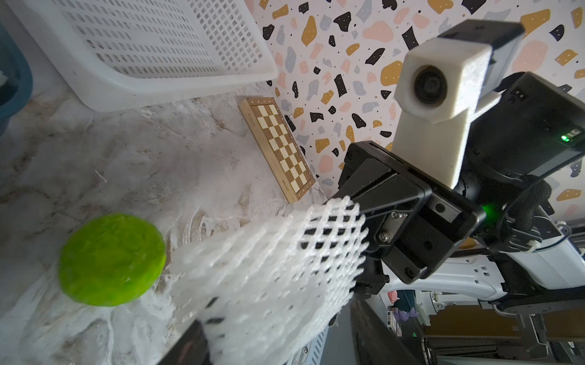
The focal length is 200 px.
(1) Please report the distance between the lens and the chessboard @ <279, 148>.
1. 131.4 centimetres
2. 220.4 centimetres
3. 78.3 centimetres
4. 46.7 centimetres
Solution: 4
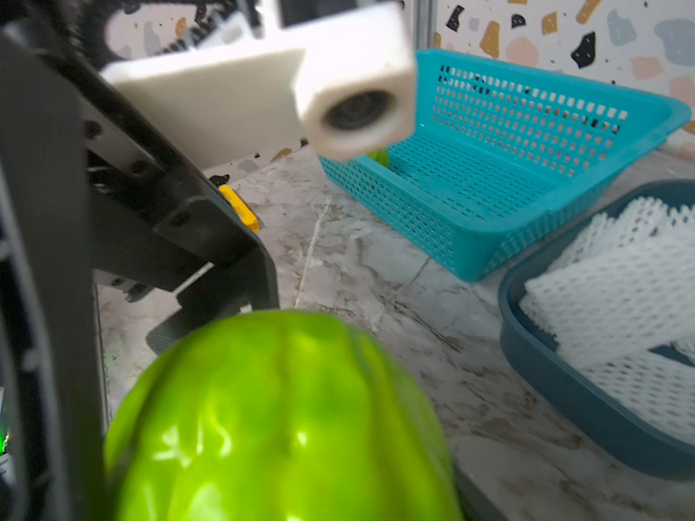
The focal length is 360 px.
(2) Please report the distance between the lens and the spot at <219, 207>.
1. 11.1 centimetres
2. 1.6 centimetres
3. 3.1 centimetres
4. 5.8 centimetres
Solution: 1
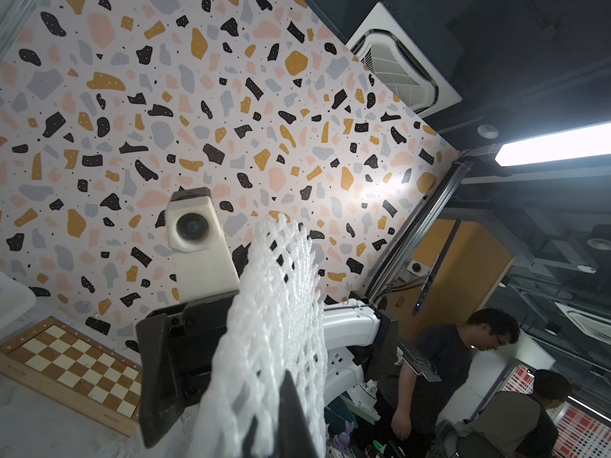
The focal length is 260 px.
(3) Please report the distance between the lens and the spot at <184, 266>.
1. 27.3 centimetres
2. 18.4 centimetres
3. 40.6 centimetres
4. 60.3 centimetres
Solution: 2
